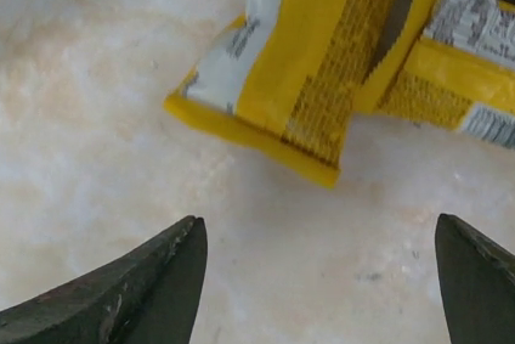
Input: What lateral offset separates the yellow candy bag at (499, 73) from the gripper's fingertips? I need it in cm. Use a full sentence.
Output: Centering the tool tip on the yellow candy bag at (499, 73) calls for a sideways translation of 6.0 centimetres to the right.
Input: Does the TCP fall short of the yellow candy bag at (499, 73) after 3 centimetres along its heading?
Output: Yes
